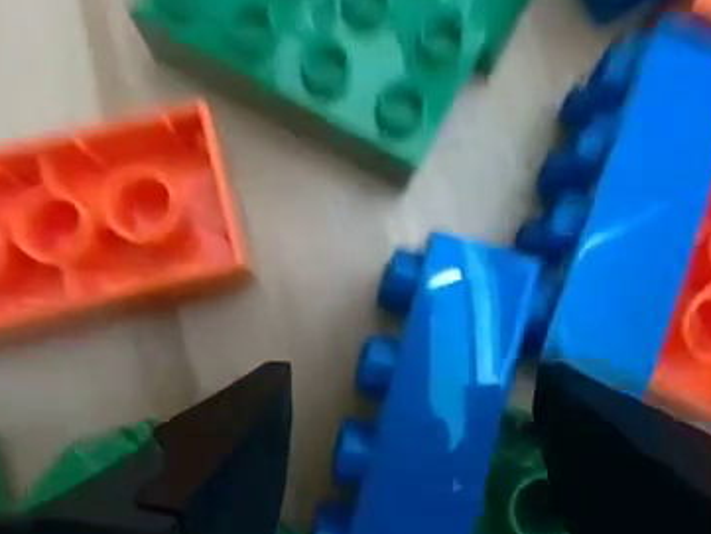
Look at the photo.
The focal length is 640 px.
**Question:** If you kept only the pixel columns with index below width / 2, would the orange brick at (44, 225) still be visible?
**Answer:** yes

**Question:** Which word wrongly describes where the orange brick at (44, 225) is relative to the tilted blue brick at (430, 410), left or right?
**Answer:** right

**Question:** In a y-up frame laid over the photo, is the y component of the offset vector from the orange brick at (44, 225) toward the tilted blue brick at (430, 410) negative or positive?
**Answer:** negative

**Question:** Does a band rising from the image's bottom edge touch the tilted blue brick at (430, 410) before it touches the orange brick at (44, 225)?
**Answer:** yes

